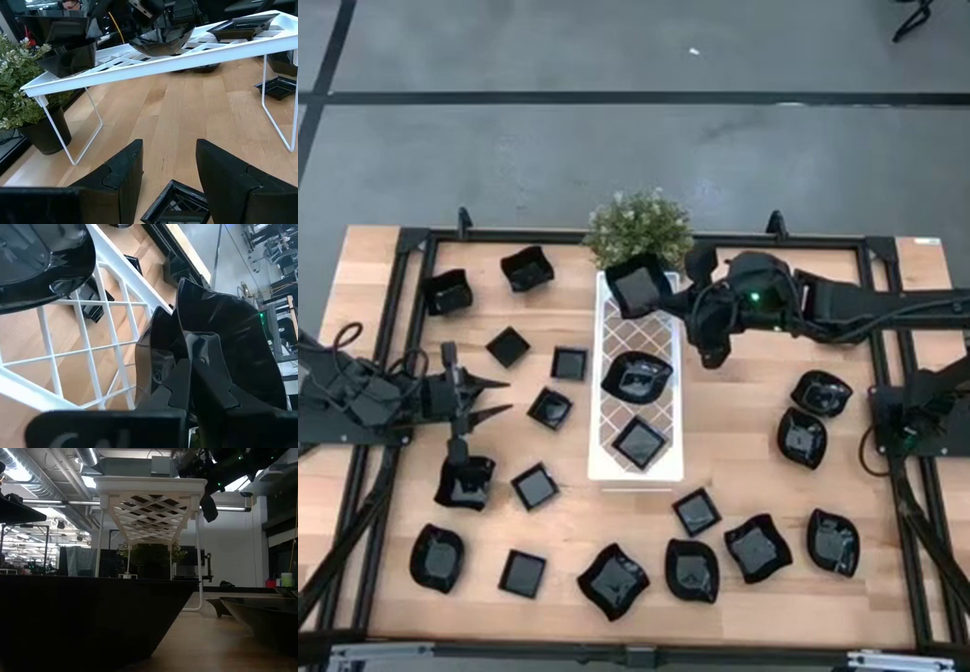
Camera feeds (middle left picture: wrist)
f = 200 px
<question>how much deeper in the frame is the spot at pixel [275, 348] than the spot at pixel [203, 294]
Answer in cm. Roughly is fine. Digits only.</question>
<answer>268</answer>
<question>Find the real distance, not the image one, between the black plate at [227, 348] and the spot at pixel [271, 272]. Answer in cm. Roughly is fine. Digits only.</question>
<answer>519</answer>
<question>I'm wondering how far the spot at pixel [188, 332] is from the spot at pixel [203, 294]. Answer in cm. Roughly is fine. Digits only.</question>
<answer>3</answer>
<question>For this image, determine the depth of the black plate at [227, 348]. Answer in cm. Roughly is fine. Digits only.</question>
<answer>16</answer>
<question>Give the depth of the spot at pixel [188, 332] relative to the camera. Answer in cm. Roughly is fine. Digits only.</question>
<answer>16</answer>
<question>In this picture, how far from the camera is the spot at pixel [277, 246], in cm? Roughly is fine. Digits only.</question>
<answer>408</answer>
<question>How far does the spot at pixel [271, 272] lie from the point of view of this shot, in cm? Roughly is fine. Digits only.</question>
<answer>432</answer>
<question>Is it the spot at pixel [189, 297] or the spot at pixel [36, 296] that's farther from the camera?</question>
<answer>spot at pixel [189, 297]</answer>
